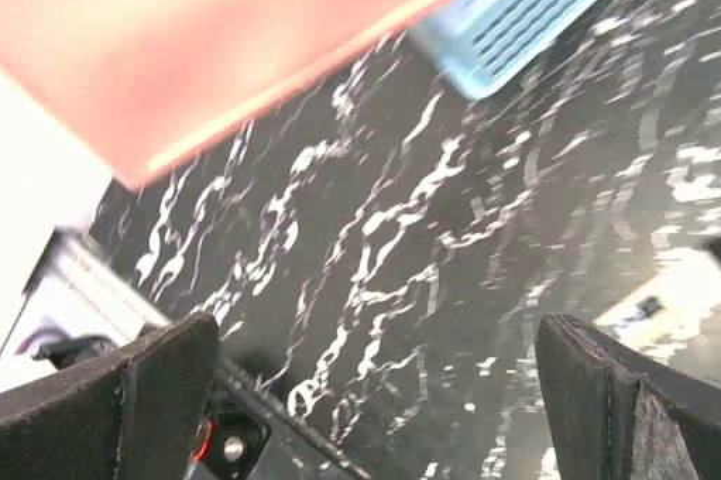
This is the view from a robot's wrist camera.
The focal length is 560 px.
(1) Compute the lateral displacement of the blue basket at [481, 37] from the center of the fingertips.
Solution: Right by 7.0cm.
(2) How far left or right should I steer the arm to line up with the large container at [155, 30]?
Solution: Left by 9.7cm.
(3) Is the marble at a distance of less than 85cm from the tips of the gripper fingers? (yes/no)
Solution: Yes.
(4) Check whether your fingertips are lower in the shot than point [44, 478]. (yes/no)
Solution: No.
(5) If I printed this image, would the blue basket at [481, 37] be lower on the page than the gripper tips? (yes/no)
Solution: No.
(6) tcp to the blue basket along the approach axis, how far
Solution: 30.9cm.
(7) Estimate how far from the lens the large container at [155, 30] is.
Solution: 23.7cm.
